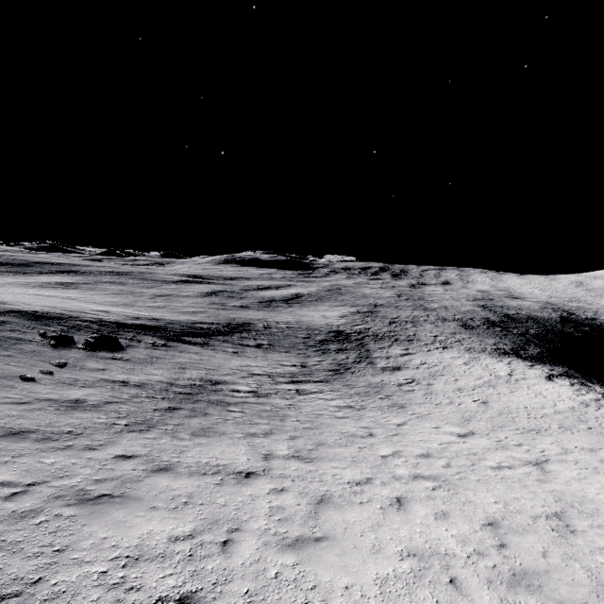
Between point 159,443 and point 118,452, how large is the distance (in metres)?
1.29

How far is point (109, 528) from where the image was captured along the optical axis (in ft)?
17.7

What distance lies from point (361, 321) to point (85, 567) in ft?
159

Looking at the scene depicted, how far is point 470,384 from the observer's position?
2456cm

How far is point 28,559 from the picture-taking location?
4.46 m

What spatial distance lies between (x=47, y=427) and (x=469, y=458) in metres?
14.4

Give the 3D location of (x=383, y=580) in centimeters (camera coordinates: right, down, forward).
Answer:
(140, 478, 518)

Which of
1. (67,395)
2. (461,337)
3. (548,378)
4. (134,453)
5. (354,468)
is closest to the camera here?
(134,453)

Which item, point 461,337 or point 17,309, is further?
point 461,337

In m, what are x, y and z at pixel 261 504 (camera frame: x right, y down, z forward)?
(-0.94, 4.72, 7.04)

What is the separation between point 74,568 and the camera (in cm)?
446

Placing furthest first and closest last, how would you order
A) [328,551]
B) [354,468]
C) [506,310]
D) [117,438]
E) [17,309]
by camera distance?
1. [506,310]
2. [17,309]
3. [354,468]
4. [117,438]
5. [328,551]

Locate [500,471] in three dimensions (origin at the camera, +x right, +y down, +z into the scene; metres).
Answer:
(7.04, 6.00, 10.70)

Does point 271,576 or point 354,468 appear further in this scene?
point 354,468

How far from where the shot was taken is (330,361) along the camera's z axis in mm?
29672

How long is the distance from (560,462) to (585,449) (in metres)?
2.66

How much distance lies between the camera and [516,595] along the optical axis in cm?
519

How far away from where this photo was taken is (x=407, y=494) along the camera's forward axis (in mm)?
8453

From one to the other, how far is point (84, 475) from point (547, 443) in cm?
1781

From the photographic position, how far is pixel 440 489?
353 inches

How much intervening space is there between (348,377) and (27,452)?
21236 mm

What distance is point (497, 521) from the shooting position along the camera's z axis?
295 inches

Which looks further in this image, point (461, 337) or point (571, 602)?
point (461, 337)
